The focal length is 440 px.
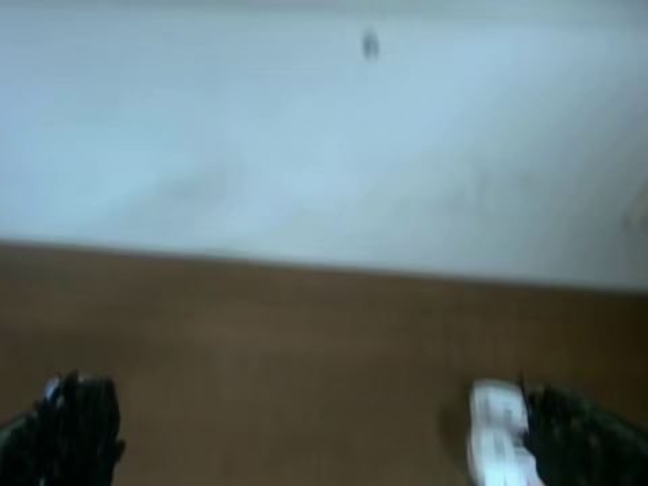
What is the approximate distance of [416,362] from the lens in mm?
557

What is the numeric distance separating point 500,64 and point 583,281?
0.388m

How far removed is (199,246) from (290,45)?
355 millimetres

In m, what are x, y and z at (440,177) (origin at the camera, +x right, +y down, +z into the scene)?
(0.145, -0.081, 0.540)

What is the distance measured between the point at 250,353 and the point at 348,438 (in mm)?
162

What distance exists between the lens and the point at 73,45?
0.465 metres

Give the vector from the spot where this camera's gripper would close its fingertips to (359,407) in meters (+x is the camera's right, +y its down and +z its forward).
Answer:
(0.041, 0.159, 0.422)

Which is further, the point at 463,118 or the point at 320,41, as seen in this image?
the point at 463,118

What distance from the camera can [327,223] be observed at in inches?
24.35

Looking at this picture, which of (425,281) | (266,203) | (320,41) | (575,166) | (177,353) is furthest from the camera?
(425,281)

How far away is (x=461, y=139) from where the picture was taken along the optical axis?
1.630ft

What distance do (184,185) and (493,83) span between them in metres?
0.402

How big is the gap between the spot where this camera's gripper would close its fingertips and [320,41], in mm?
412

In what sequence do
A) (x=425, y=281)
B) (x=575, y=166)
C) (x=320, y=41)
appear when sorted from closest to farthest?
(x=320, y=41) → (x=575, y=166) → (x=425, y=281)

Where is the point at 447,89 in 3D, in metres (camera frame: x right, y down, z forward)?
(0.129, -0.161, 0.455)

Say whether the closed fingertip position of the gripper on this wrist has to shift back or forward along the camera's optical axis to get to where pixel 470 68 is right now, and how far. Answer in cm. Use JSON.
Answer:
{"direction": "forward", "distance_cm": 34.2}

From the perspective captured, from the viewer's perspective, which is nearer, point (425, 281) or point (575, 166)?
point (575, 166)

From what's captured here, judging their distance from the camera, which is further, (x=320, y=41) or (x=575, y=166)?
(x=575, y=166)

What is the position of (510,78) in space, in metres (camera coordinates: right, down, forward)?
(0.190, -0.167, 0.440)

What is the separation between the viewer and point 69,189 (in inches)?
24.50

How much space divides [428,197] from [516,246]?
0.157 meters

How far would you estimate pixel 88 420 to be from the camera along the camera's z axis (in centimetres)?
8.3

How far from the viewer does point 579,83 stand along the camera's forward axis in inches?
17.13

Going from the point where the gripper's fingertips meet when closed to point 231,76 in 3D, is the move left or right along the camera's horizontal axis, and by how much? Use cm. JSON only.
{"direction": "left", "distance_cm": 10.1}

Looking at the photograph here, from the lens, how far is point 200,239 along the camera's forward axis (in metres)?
0.671

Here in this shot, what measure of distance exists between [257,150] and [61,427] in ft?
1.595

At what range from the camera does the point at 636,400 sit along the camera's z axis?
0.525 meters
